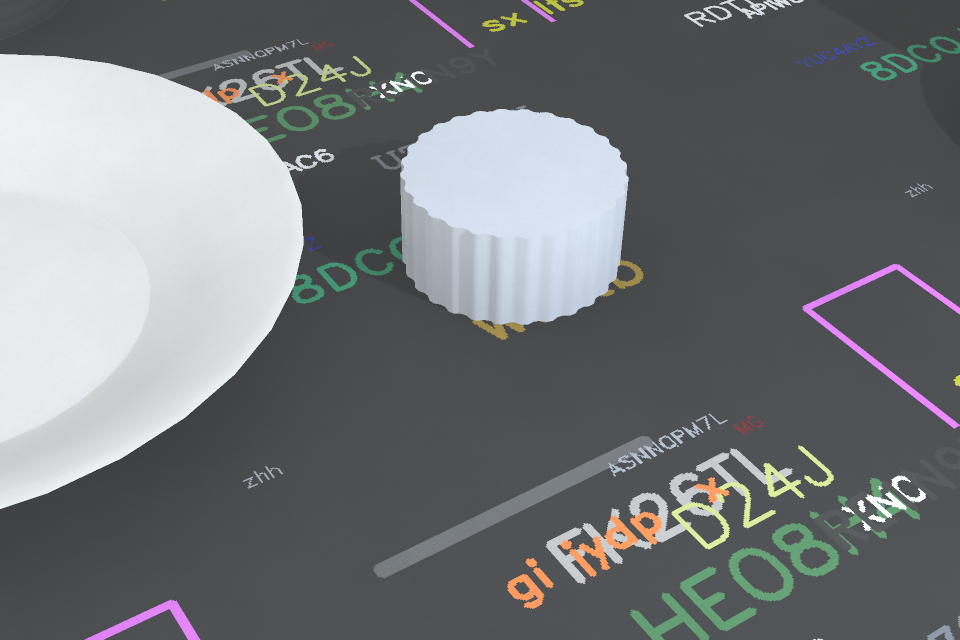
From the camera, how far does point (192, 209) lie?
0.371m

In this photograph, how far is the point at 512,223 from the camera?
342 millimetres

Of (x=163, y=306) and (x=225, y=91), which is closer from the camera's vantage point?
(x=163, y=306)

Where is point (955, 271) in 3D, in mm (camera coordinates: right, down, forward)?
(127, -13, 375)

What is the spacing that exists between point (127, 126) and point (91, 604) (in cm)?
15.5

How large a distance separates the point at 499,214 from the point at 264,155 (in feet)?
0.223

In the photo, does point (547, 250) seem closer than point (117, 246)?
Yes

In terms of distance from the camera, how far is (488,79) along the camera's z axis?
44.6 cm

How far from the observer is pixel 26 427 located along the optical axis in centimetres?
31.9

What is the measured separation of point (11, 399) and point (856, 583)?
19.4 centimetres

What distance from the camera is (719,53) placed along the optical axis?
18.14 inches

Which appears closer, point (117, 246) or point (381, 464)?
point (381, 464)

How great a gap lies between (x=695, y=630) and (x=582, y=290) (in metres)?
0.103

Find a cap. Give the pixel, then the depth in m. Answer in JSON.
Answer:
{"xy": [512, 215], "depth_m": 0.345}

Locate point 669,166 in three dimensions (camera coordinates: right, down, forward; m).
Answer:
(0.055, -0.045, 0.410)

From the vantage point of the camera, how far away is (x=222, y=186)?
14.58 inches

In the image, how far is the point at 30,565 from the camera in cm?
29.4

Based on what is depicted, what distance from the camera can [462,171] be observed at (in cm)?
35.9
